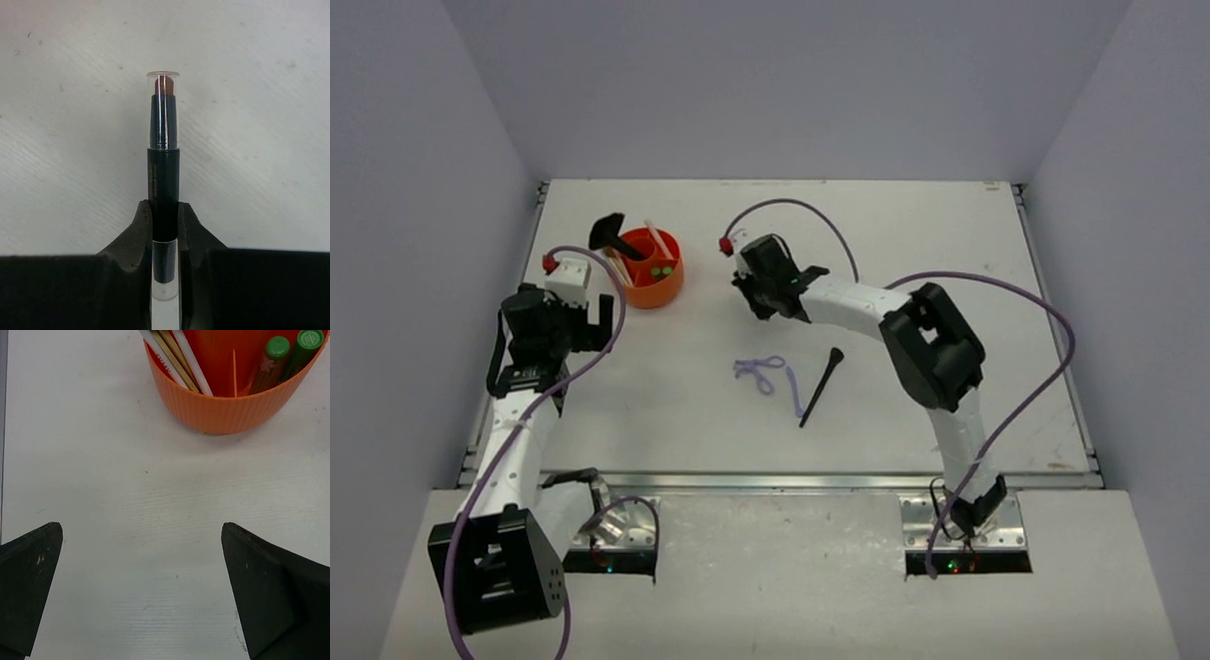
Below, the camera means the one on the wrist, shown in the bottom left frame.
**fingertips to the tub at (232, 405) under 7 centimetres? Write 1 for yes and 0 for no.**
0

